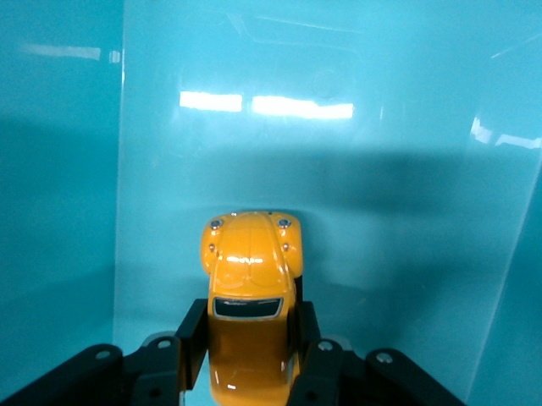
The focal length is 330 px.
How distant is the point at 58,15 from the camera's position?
13.9 centimetres

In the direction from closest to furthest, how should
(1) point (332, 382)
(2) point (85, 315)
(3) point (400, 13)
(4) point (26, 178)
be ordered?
1. (1) point (332, 382)
2. (4) point (26, 178)
3. (3) point (400, 13)
4. (2) point (85, 315)

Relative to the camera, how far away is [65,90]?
5.83 inches

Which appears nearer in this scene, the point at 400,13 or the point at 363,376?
the point at 363,376

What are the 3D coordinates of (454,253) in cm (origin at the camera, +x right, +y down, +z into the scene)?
(9.8, 2.5, 17.7)

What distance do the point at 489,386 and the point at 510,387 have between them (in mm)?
15

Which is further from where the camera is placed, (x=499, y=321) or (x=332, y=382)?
(x=499, y=321)

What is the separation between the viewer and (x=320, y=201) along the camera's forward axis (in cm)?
18.1

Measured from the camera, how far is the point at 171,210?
0.635 feet

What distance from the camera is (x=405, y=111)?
0.544ft

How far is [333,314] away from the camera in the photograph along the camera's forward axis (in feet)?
0.632

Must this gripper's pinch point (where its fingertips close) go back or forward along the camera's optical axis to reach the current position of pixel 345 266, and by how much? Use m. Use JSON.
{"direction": "forward", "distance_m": 0.022}

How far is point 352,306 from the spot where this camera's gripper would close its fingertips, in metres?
0.062

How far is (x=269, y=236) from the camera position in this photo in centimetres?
14.9

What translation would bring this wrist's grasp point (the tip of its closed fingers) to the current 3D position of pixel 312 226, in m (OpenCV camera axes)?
(0.032, -0.051, 0.020)

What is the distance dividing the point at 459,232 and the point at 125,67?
0.203 m

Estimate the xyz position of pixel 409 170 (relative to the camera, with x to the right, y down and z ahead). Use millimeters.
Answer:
(71, -19, 171)

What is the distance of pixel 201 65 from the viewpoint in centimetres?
17.6

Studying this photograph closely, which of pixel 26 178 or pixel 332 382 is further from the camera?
pixel 26 178

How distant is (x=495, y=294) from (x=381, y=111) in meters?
0.118

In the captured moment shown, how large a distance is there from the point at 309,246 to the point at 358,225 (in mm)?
30

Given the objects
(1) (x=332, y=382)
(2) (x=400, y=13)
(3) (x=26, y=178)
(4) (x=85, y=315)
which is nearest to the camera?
(1) (x=332, y=382)

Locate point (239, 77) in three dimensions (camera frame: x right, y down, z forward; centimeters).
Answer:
(-1.8, -6.9, 17.4)

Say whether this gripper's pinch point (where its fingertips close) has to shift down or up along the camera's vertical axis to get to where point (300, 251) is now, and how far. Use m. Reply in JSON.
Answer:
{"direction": "up", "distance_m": 0.041}

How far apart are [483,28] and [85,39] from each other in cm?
18.9

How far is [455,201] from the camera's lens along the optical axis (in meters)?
0.171

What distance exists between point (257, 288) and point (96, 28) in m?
0.148
